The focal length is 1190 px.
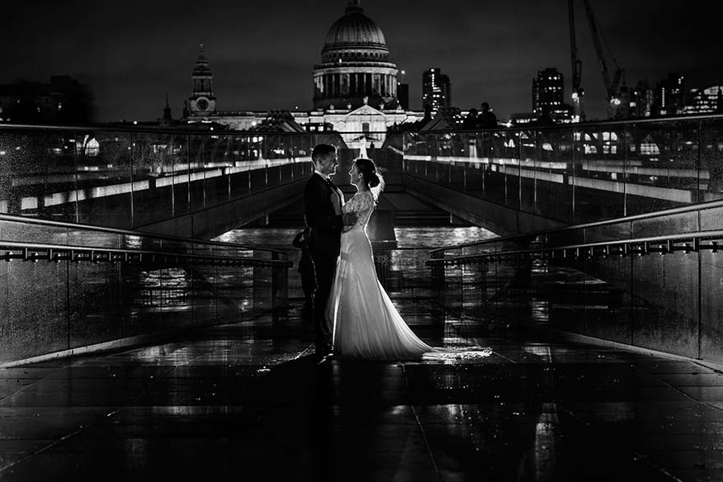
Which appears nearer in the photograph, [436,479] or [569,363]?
[436,479]

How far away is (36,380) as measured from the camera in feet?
28.6

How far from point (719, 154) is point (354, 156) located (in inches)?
1725

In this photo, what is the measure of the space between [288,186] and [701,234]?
30915 millimetres

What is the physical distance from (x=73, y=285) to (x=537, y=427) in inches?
233

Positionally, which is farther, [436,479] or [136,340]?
[136,340]

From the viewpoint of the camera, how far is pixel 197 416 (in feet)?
23.2

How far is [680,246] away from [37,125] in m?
7.87

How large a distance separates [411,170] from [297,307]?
25.1 metres

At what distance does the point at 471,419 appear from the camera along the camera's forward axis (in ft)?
22.6

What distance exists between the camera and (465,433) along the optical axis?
254 inches

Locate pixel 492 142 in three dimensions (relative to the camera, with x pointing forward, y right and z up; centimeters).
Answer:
(2872, 316, 238)

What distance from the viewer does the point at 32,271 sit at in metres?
10.2

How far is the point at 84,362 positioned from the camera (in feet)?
32.4

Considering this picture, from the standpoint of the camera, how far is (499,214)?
27668 millimetres

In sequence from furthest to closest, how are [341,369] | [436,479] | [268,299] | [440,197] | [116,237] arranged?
[440,197] > [268,299] > [116,237] > [341,369] > [436,479]

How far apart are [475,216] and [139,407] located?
24.1 meters

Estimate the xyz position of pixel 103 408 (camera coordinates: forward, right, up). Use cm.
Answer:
(732, -160, -104)

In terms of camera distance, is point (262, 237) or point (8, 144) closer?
point (8, 144)

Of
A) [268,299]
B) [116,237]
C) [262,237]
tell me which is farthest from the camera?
[262,237]

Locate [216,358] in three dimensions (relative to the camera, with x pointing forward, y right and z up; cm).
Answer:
(1036, -127, -103)

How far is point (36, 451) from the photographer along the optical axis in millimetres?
6007

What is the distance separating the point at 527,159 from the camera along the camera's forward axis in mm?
24312
